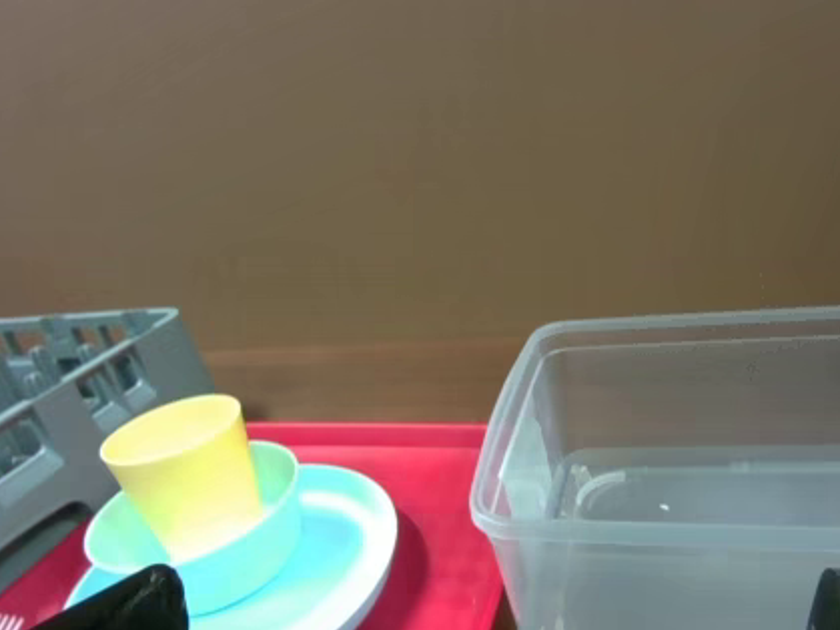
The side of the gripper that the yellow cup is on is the left.
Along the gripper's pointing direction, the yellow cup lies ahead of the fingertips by 20.9 cm.
